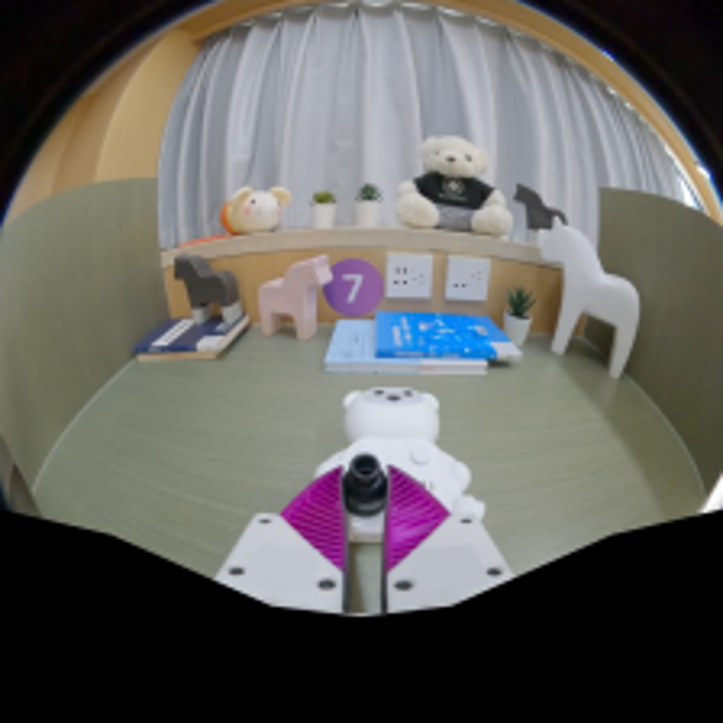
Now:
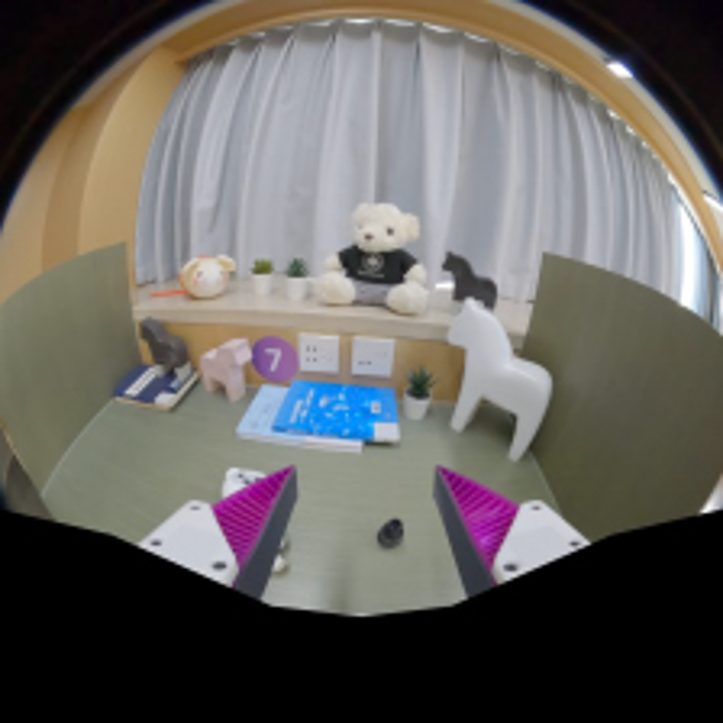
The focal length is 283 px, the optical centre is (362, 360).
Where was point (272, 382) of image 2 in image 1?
[350, 316]
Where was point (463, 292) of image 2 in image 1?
[535, 222]
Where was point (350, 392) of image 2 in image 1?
[446, 318]
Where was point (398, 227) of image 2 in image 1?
[474, 156]
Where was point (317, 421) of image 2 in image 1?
[429, 342]
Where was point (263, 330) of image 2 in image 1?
[342, 251]
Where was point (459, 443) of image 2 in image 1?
[566, 363]
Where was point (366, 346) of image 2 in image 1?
[461, 267]
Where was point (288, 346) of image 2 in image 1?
[373, 270]
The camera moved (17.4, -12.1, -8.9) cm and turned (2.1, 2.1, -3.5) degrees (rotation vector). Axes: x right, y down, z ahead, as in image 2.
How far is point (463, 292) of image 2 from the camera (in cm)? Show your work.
Match in image 1: (535, 222)
Lens distortion: too large to triangulate
Estimated depth ≈ 62.0 cm
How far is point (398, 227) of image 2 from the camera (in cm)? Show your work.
Match in image 1: (474, 156)
Lens distortion: too large to triangulate
Estimated depth ≈ 56.4 cm
